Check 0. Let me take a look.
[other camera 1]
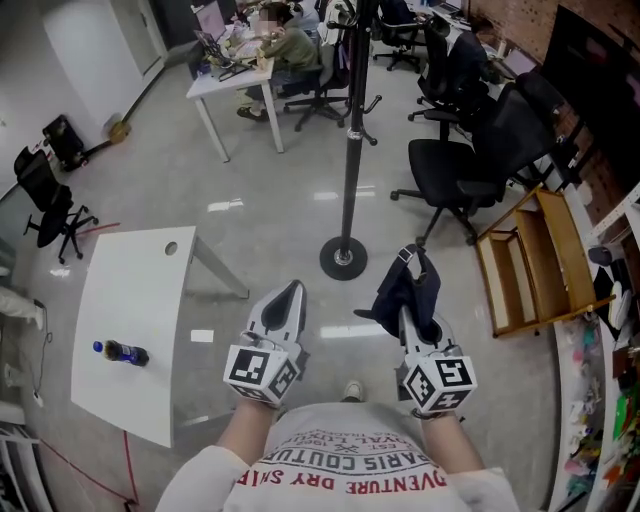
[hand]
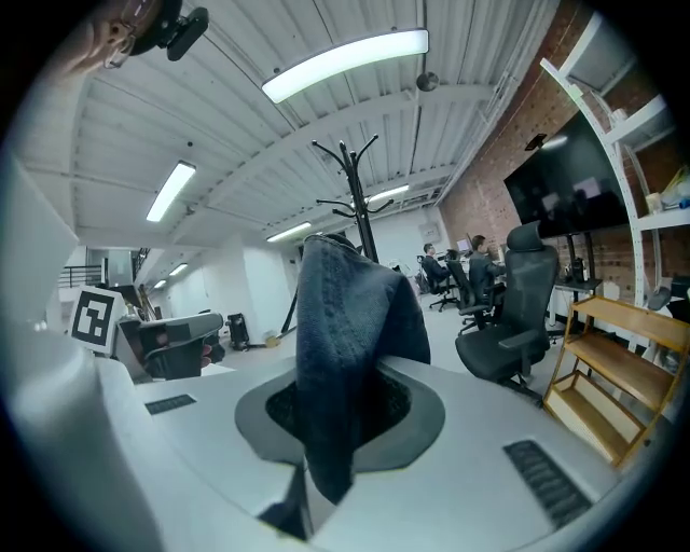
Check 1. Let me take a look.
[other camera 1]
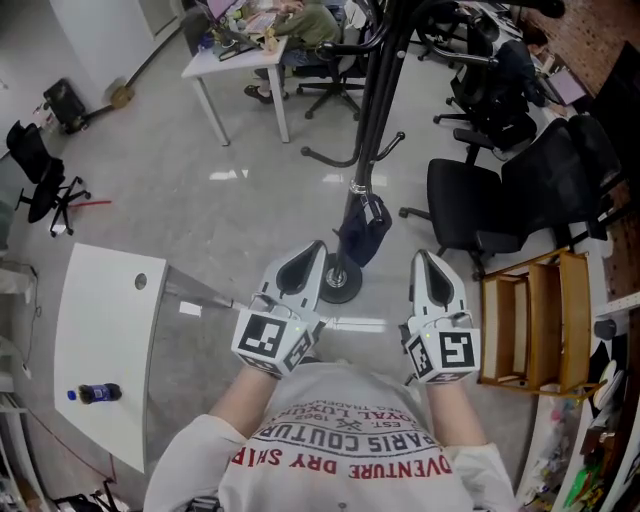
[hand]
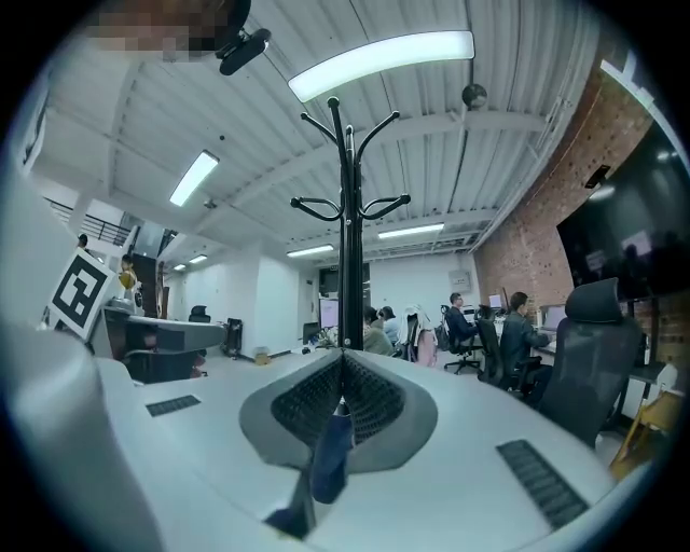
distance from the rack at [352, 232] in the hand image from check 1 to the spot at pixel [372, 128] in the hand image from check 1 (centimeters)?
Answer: 172cm
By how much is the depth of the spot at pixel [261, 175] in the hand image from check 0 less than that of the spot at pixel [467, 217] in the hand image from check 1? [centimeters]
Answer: 53cm
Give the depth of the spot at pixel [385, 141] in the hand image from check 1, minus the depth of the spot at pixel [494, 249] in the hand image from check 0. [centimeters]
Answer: -93cm
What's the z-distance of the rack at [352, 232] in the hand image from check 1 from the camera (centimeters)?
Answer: 35cm
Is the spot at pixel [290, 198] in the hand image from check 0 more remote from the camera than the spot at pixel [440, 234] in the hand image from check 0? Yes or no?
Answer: no
